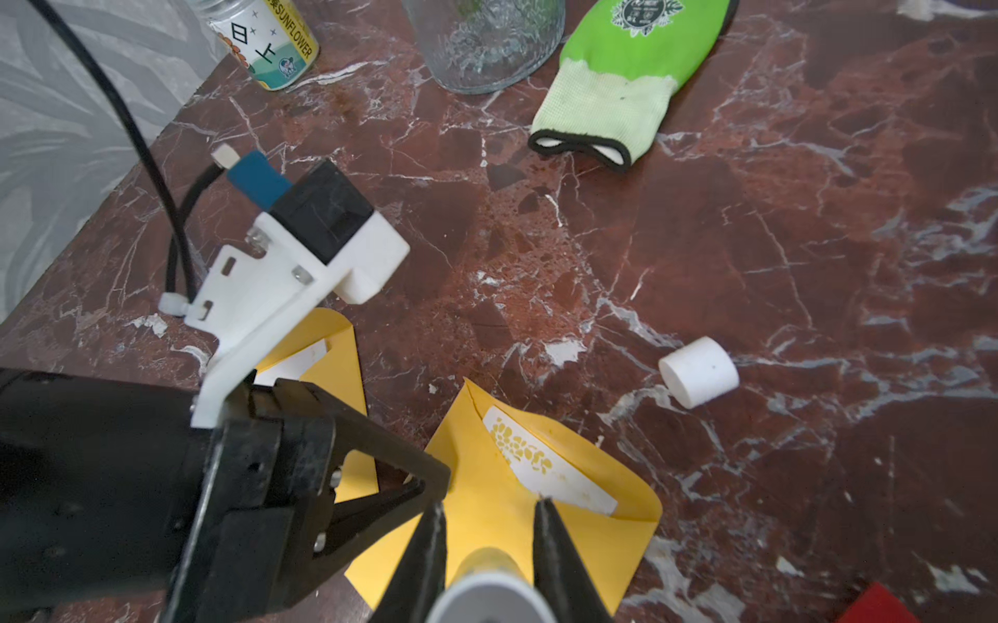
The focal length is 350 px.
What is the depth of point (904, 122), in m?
0.190
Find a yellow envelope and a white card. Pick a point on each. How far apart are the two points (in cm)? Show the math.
Yellow envelope: pixel (486, 504), depth ≈ 17.3 cm
White card: pixel (542, 470), depth ≈ 17.1 cm
Difference in the image plane ≈ 3.2 cm
Depth difference = 17.3 − 17.1 = 0.2 cm
Total distance = √(difference in the image plane² + depth difference²) = √(3.2² + 0.2²) = 3.2 cm
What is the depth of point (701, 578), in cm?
14.3
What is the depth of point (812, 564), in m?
0.136
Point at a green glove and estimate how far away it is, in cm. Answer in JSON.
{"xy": [639, 46], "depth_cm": 24.7}
